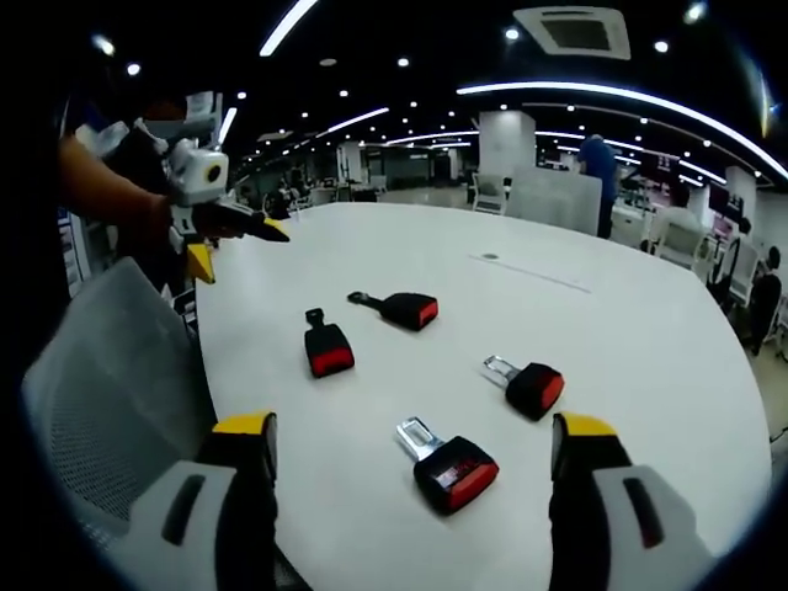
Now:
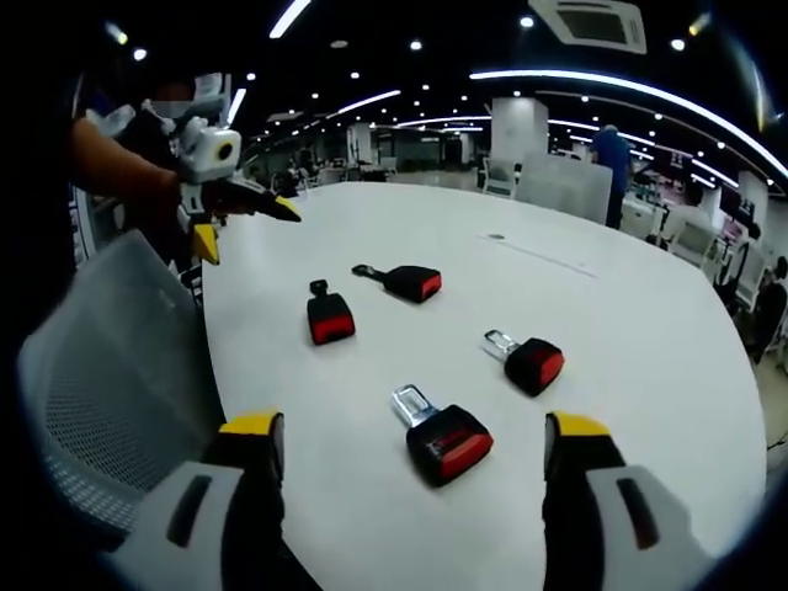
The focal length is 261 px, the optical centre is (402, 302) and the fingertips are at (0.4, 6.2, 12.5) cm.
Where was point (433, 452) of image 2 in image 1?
[441, 484]
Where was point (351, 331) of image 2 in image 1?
[350, 364]
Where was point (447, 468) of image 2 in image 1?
[455, 499]
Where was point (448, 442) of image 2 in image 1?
[455, 474]
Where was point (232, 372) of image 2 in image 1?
[230, 401]
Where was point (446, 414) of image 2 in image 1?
[451, 445]
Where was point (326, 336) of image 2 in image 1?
[326, 369]
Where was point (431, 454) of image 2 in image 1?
[439, 487]
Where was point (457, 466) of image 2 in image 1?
[464, 496]
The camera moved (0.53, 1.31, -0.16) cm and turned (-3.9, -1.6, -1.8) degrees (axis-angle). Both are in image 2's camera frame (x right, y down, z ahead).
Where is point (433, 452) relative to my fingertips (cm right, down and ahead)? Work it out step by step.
In image 1: (441, 484)
Lens distortion: too large to triangulate
Estimated depth: about 14.5 cm
Right of the camera: about 2.0 cm
Down from the camera: about 9.5 cm
From the fingertips = (right, down, depth) - fingertips = (2.0, 9.5, 14.5) - (0.4, 6.2, 12.5) = (1.6, 3.3, 2.0) cm
Would the fingertips close on that exact spot? no
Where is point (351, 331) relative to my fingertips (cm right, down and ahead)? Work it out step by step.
In image 1: (350, 364)
Lens distortion: too large to triangulate
Estimated depth: about 28.3 cm
Right of the camera = (x - centre x) * depth / focal length = (351 - 402) * 28.3 / 261 = -5.5 cm
Down from the camera = (y - centre y) * depth / focal length = (331 - 302) * 28.3 / 261 = 3.1 cm
From the fingertips = (right, down, depth) - fingertips = (-5.5, 3.1, 28.3) - (0.4, 6.2, 12.5) = (-5.9, -3.1, 15.8) cm
Would the fingertips close on that exact spot? no
